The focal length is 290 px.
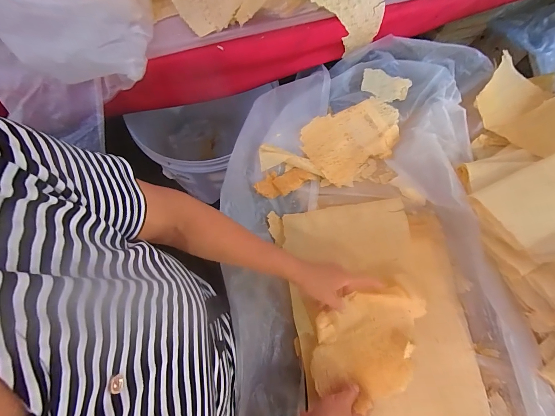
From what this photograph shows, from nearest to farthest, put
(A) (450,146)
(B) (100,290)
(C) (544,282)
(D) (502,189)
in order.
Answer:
(B) (100,290)
(C) (544,282)
(D) (502,189)
(A) (450,146)

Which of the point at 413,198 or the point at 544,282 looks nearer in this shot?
the point at 544,282

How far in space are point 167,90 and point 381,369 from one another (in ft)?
2.38

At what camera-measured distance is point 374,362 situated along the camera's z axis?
510mm

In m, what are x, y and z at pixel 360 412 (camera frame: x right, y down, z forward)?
(0.127, 0.314, 0.440)

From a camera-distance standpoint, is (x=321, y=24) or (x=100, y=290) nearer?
(x=100, y=290)

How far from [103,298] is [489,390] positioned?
643 mm

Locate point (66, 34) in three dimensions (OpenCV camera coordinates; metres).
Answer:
(-0.382, -0.313, 0.518)

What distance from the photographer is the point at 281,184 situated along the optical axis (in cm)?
59.5

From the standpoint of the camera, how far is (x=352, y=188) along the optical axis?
2.049 feet

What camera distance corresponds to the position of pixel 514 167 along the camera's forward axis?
57.4 cm

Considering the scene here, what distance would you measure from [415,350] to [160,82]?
0.76m

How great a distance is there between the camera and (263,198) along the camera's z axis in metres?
0.60

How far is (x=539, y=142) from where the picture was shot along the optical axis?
651 mm

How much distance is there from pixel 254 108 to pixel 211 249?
0.37 m

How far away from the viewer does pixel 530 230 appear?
1.631 ft

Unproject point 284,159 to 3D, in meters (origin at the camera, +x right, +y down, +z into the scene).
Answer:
(0.016, -0.103, 0.610)

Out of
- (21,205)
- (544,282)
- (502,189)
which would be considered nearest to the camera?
(21,205)

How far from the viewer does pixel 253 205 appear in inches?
23.47

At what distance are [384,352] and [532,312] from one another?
25.7 cm

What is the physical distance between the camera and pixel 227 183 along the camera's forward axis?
22.37 inches

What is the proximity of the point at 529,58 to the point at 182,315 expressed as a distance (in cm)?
140.8

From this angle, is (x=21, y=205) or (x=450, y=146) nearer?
(x=21, y=205)
